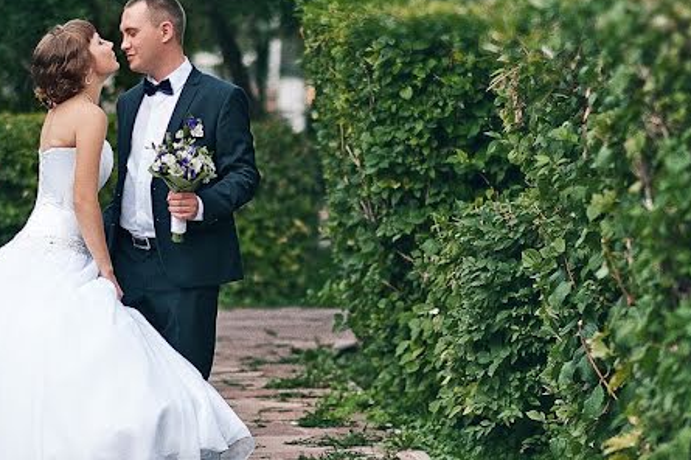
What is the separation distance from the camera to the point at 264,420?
37.6 ft

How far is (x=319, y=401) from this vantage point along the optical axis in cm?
1216

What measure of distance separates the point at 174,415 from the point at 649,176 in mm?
2333

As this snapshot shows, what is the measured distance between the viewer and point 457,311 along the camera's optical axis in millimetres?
9937

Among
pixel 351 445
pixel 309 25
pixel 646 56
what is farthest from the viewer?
pixel 309 25

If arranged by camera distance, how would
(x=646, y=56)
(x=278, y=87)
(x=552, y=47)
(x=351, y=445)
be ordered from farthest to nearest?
(x=278, y=87) > (x=351, y=445) > (x=552, y=47) > (x=646, y=56)

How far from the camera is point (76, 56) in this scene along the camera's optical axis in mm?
7973

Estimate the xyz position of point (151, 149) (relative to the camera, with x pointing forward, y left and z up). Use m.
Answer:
(8.17, 0.75, 0.31)

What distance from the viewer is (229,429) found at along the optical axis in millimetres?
7790

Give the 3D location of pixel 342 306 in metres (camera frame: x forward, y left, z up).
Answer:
(13.01, 0.02, -0.47)

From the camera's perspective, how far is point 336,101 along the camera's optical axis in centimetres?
1226

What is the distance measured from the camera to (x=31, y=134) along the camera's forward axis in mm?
18389

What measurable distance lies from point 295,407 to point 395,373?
767 millimetres

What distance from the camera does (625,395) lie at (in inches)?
276

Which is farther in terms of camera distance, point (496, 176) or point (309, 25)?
point (309, 25)

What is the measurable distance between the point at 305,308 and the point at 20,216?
2633 millimetres

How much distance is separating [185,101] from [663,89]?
287 cm

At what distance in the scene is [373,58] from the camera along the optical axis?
1129cm

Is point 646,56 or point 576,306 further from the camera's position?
point 576,306

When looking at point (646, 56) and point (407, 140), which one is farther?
point (407, 140)

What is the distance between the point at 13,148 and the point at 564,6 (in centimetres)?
1315

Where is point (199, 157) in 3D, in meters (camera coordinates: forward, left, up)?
(7.93, 0.55, 0.27)

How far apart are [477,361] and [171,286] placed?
2160mm
